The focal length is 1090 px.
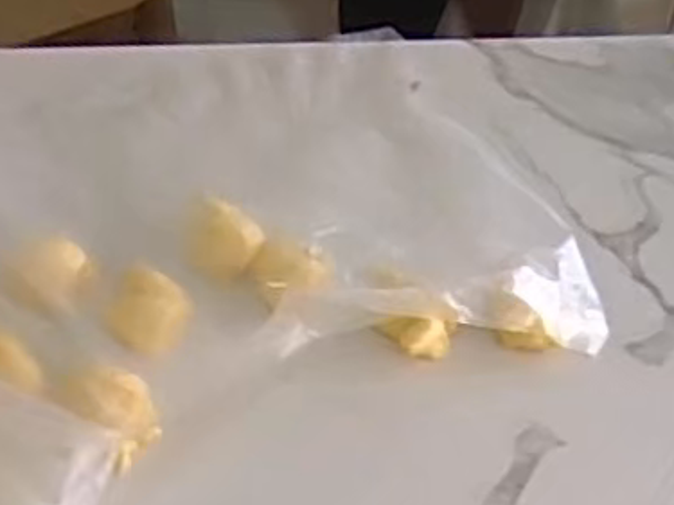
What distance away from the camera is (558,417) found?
0.54m

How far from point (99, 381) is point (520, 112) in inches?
13.28

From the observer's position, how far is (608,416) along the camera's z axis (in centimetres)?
54.2

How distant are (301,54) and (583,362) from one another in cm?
26.9

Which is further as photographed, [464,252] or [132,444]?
[464,252]

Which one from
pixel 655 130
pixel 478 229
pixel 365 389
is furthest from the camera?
pixel 655 130

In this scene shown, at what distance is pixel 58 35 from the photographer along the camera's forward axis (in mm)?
1512

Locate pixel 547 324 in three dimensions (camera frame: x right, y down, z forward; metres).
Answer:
(0.104, 0.036, 0.550)

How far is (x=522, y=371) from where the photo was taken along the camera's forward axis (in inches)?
21.90

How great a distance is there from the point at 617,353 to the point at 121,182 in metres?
0.28

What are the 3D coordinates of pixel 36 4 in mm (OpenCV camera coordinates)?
(-414, -341, 1497)

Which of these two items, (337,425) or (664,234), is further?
(664,234)

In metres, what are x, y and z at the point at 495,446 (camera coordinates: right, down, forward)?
(0.076, 0.094, 0.526)

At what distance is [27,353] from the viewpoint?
50.0cm

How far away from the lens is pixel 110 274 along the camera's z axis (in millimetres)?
537

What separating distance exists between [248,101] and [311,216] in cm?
10.7

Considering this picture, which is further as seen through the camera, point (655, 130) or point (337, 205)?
point (655, 130)

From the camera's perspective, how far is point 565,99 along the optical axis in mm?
708

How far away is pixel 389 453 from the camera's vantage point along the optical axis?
520 millimetres

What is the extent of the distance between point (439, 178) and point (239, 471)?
22.4 centimetres

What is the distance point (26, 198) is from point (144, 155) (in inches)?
3.01

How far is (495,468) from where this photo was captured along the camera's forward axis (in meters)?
0.52

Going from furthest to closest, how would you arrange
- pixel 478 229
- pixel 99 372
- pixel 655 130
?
pixel 655 130 > pixel 478 229 > pixel 99 372
